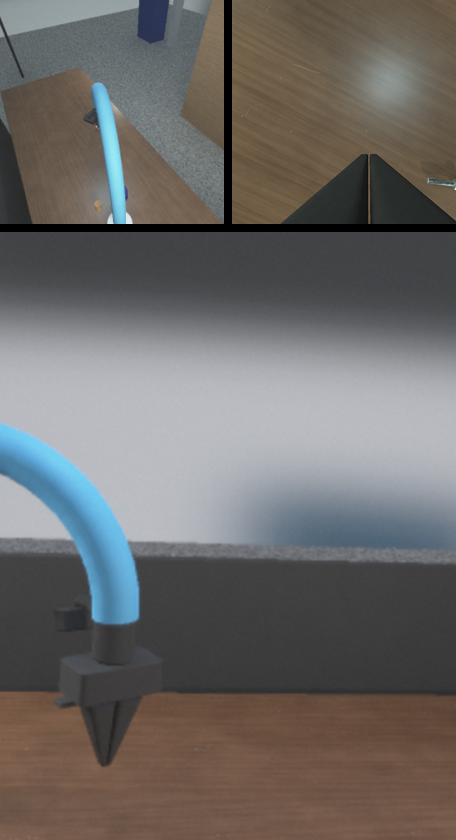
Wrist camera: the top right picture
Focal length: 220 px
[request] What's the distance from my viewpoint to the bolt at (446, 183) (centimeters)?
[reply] Approx. 21.9 centimeters.
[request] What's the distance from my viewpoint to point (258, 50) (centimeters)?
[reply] Approx. 21.9 centimeters.
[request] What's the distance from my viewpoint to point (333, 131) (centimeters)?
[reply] Approx. 23.0 centimeters.
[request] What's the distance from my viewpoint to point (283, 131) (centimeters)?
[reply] Approx. 23.7 centimeters.
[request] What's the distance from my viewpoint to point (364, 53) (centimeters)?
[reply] Approx. 20.6 centimeters.
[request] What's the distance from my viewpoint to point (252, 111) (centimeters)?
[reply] Approx. 23.6 centimeters.
